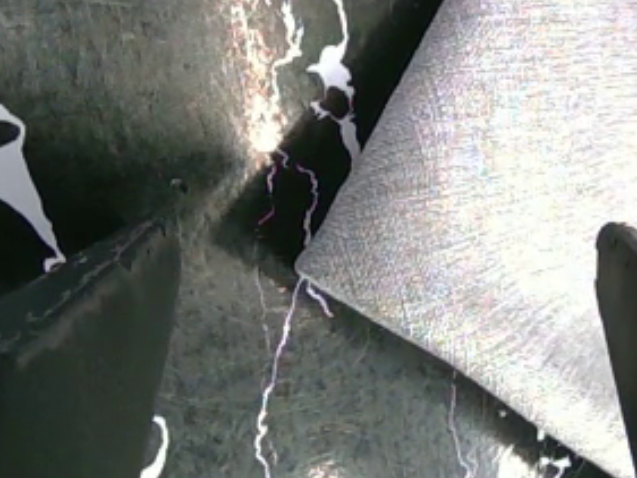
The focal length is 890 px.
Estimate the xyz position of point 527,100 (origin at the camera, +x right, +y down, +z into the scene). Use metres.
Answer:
(0.046, -0.030, 0.188)

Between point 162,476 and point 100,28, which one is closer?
point 100,28

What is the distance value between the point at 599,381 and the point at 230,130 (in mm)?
110

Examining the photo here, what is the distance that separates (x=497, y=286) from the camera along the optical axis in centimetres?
19.0

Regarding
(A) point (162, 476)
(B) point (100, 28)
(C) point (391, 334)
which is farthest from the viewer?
(C) point (391, 334)

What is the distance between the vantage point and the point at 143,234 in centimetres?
14.0

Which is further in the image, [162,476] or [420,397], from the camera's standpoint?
[420,397]

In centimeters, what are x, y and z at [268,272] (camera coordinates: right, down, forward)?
(-0.9, 0.6, 17.9)

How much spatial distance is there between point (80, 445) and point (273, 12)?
0.290 ft

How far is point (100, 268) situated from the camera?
12.2 centimetres

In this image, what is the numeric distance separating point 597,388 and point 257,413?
0.270ft

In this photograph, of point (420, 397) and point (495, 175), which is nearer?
point (495, 175)

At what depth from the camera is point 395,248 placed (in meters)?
0.17

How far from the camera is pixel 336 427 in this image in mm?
199

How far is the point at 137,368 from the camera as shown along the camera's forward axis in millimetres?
134

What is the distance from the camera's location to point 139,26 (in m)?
0.15

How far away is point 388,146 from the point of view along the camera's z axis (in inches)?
6.85

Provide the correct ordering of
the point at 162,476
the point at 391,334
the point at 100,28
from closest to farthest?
the point at 100,28 → the point at 162,476 → the point at 391,334

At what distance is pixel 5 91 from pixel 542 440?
0.17m

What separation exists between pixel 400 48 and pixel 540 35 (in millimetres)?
32

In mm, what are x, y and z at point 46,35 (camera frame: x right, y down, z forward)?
(-43, -33, 142)

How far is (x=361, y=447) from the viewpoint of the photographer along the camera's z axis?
0.20 metres

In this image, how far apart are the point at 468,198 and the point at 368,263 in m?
0.03
